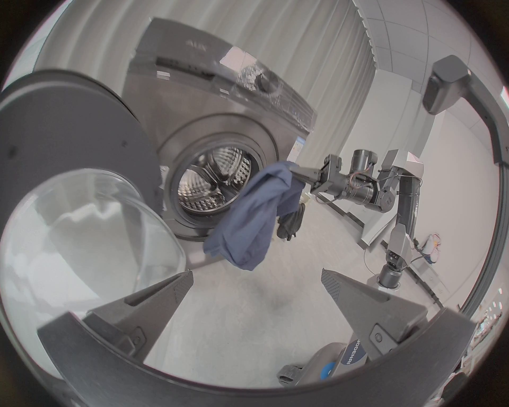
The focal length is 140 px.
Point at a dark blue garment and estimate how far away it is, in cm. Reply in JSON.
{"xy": [242, 235], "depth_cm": 29.1}
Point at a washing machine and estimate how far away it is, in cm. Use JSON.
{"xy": [218, 116], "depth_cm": 27.8}
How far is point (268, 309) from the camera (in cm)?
57.5
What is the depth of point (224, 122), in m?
0.297
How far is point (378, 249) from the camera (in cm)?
170.9
